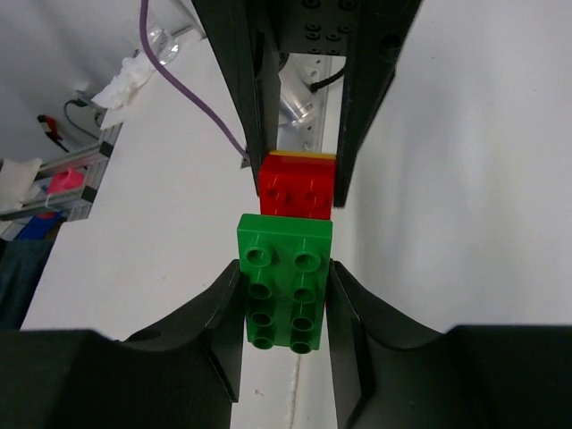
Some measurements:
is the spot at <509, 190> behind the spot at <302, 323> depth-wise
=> Yes.
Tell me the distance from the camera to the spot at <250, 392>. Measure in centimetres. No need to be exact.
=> 37 centimetres.
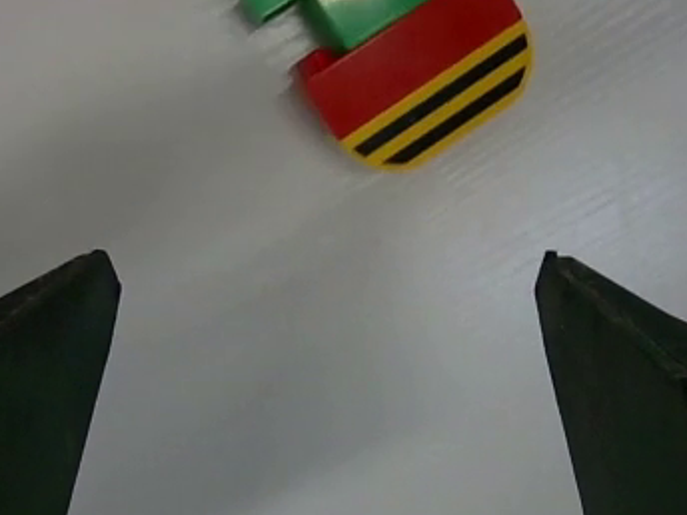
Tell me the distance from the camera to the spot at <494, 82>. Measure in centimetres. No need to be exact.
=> 22 centimetres.
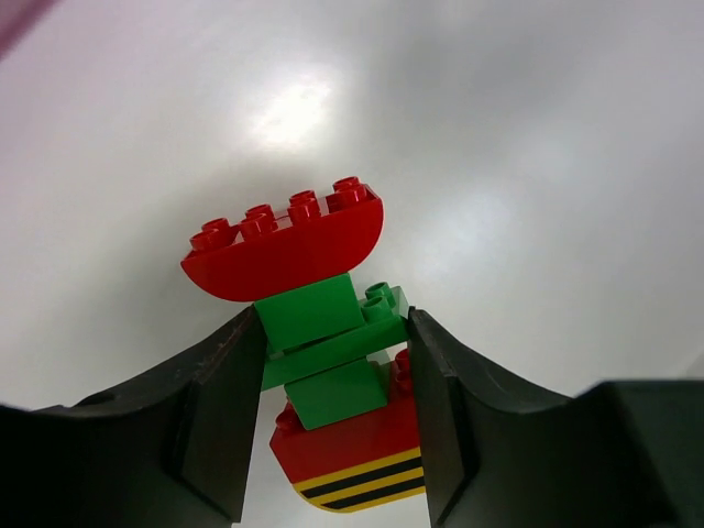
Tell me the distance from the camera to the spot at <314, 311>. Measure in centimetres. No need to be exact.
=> 14 centimetres.
